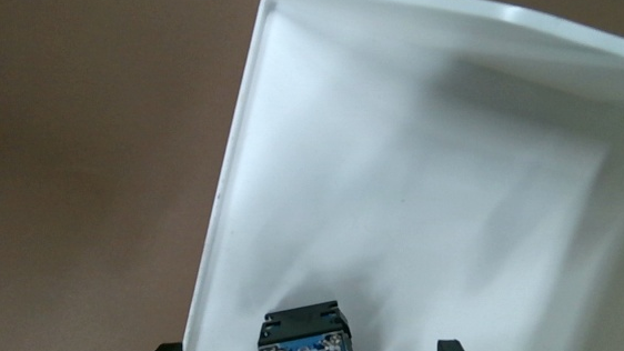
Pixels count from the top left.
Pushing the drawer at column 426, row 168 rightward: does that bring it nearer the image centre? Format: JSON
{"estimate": "no"}

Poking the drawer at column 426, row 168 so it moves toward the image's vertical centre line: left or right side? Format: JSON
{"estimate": "right"}

